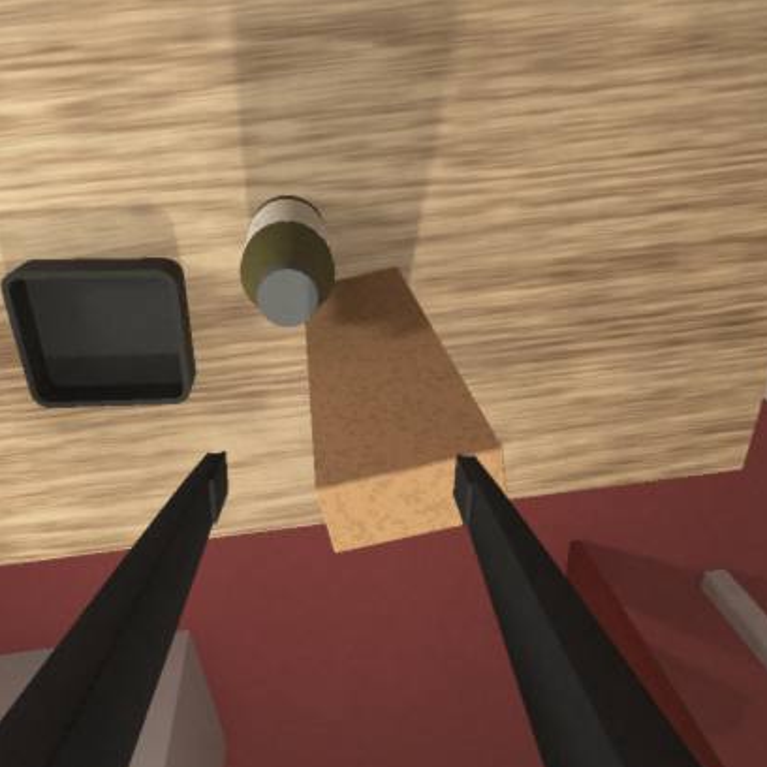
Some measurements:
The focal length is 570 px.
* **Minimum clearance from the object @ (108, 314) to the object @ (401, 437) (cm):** 8.4
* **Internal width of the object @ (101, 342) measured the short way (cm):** 9.2
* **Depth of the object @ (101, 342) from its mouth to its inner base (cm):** 2.5
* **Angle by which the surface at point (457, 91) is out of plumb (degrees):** 90
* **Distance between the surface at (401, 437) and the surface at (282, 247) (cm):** 12.6
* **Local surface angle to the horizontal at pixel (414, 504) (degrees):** 0
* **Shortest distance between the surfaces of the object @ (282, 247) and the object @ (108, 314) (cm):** 5.3
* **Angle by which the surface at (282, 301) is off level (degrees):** 0
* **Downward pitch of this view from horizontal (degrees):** 61
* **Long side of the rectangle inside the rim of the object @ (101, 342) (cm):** 10.3
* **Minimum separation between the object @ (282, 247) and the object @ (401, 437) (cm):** 1.4
